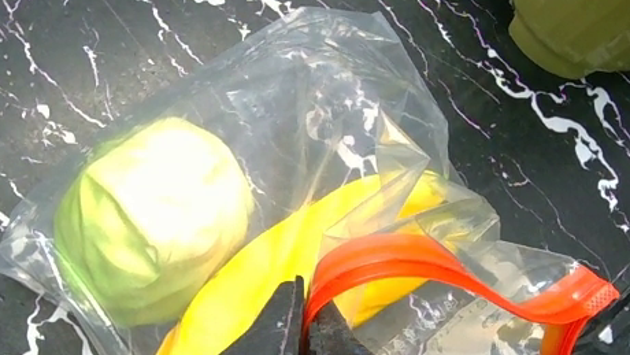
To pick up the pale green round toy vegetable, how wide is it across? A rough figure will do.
around 92 mm
